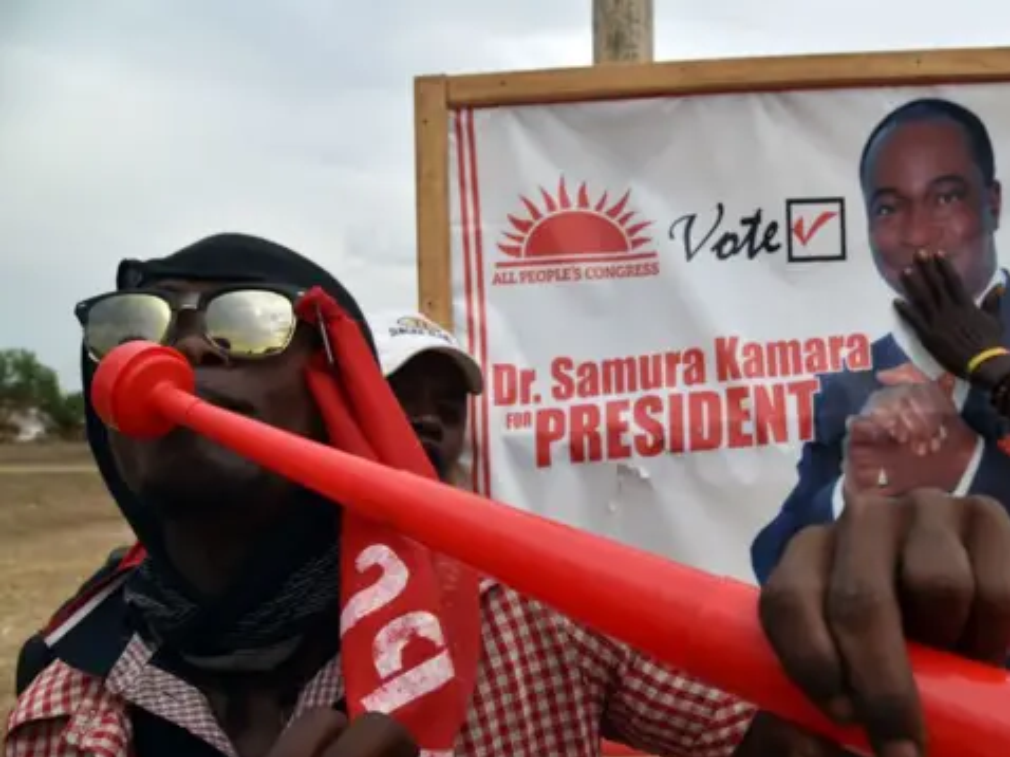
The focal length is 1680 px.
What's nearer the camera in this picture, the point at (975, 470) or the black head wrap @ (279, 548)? black head wrap @ (279, 548)
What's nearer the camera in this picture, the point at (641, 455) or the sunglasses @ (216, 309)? sunglasses @ (216, 309)
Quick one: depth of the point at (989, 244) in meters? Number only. 1.61
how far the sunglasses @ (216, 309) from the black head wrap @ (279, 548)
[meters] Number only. 0.16
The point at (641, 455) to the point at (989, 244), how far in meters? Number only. 0.39
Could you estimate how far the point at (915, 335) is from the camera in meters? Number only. 1.59
